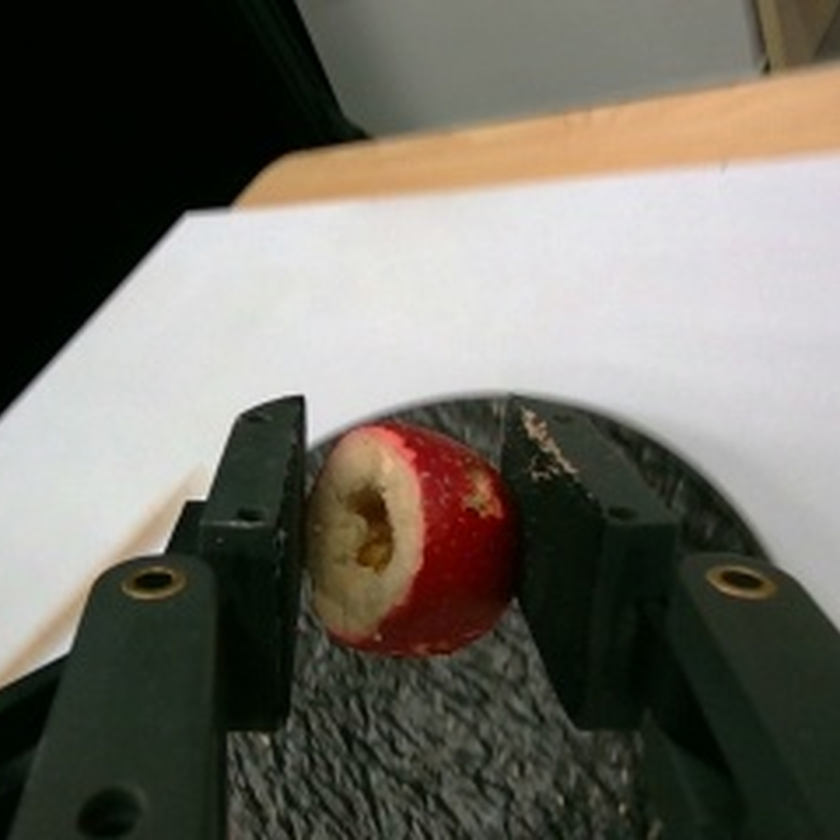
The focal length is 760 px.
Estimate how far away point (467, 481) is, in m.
0.09
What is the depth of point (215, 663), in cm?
6.0
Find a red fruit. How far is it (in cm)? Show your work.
Pixel: (411, 516)
Endpoints: (413, 425), (413, 652)
Span in the image = 652 - 425 = 227 px
True span ~ 2.8 cm
Depth = focal length * true span / span in the image = 760 * 2.8 / 227 = 9.4 cm
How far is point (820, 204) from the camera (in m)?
0.26
